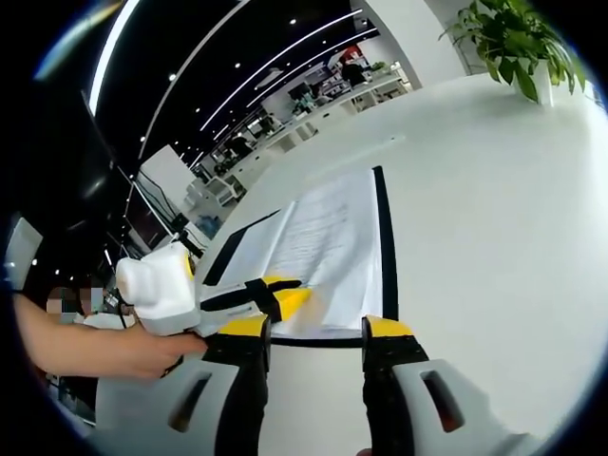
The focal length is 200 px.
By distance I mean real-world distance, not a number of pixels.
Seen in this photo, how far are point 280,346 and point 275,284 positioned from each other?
0.075 m

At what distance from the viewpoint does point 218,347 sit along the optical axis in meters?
0.068

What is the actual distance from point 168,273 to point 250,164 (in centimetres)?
282.2

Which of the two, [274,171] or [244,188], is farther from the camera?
[244,188]

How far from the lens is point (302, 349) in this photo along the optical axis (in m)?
0.186

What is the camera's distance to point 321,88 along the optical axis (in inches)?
155.18

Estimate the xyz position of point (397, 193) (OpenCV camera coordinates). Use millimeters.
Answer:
(127, -58, 276)

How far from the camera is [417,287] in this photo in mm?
163

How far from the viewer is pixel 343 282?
207mm

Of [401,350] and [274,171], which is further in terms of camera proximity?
[274,171]

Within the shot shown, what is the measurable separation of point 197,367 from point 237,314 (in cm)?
12.8

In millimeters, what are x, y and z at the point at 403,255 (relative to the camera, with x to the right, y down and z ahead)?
(97, 24, 199)

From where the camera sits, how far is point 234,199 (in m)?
3.245

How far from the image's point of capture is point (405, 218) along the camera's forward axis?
0.762ft

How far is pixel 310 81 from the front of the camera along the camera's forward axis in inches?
157.75

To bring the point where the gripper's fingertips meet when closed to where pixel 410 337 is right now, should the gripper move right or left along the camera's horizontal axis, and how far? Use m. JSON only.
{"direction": "right", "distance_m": 0.043}

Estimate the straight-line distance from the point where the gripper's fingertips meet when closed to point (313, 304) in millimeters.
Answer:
86

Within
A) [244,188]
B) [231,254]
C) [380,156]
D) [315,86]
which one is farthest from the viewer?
[315,86]

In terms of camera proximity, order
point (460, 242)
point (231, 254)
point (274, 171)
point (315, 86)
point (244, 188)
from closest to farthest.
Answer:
1. point (460, 242)
2. point (231, 254)
3. point (274, 171)
4. point (244, 188)
5. point (315, 86)

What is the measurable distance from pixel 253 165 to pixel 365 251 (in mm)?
2766

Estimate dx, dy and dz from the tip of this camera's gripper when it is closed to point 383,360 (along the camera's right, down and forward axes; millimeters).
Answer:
(25, -10, -60)

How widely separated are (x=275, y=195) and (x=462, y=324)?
1.926 feet

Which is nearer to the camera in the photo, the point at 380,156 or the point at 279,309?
the point at 279,309

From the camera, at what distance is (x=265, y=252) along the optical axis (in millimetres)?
367

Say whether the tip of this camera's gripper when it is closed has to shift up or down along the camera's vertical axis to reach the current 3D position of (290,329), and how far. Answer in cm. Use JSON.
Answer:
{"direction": "down", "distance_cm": 4.5}

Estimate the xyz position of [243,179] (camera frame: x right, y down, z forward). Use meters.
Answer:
(-1.051, -0.815, 2.870)

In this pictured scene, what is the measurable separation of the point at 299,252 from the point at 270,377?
181 millimetres
